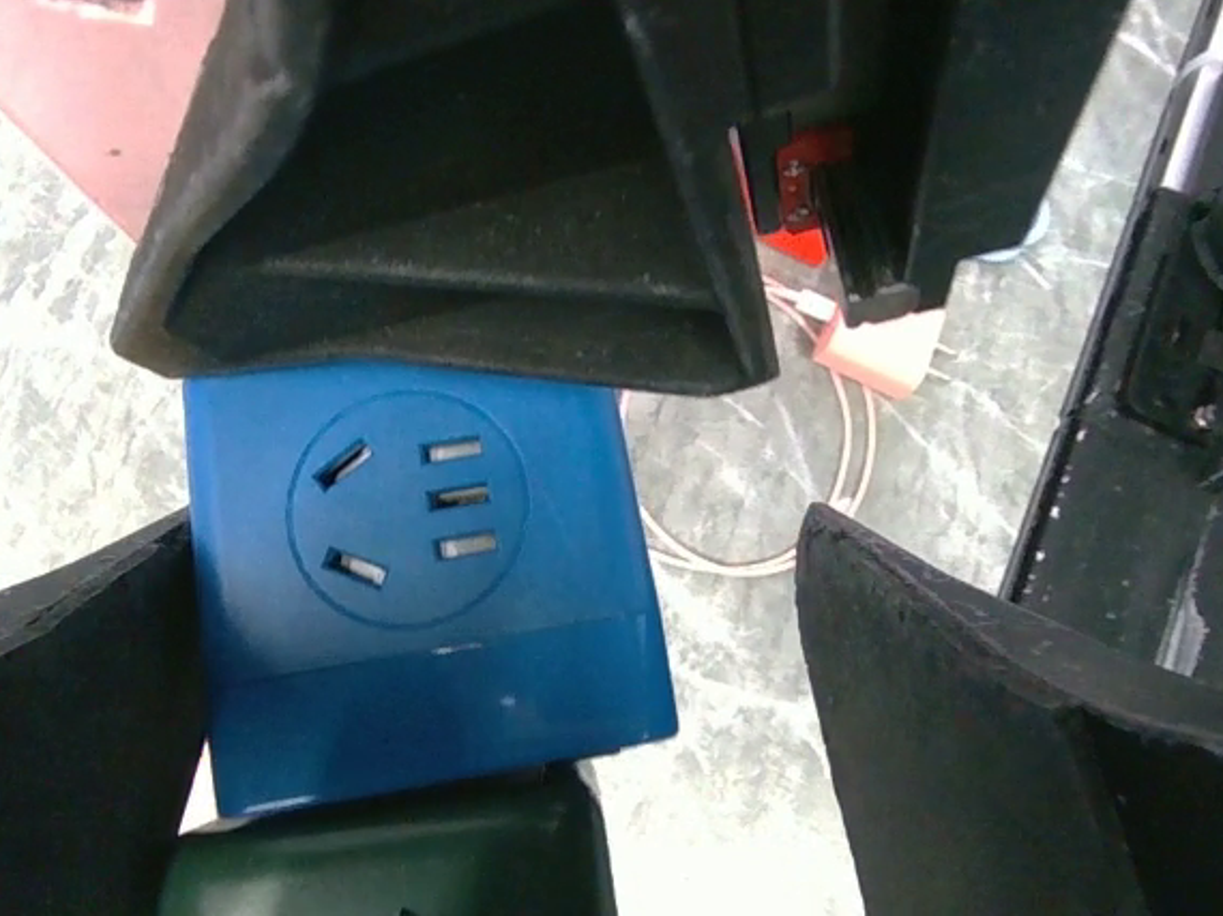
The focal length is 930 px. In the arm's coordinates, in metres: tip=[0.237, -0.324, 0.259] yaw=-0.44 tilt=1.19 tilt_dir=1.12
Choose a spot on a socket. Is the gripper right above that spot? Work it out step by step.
Socket: pixel (430, 621)
Spot straight below the gripper: (519, 515)
Error right in the picture ≈ -0.009 m
Error up in the picture ≈ -0.020 m
Picture right, in the arm's axes = (cos(yaw), sin(yaw)) = (cos(-0.44), sin(-0.44)) = (0.905, -0.426)
Picture up, in the arm's axes = (-sin(yaw), cos(yaw)) = (0.426, 0.905)
Move = error right × picture right + error up × picture up = -0.009 × (0.905, -0.426) + (-0.020) × (0.426, 0.905) = (-0.017, -0.014) m
Target = tip + move = (0.237, -0.324) + (-0.017, -0.014) = (0.220, -0.338) m
Length of the move = √((-0.017)² + (-0.014)²) = 0.022 m
Lined up (within 0.02 m)? 0.022 ≥ 0.02, so no
